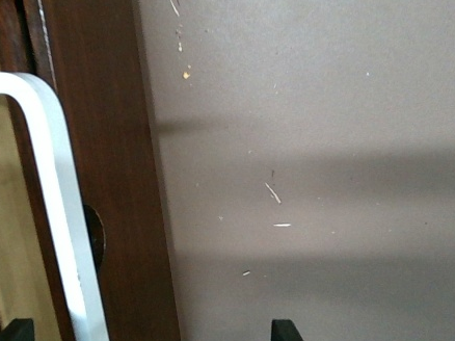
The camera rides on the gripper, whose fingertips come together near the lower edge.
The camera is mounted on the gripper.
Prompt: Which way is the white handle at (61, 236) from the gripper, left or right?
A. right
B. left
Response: B

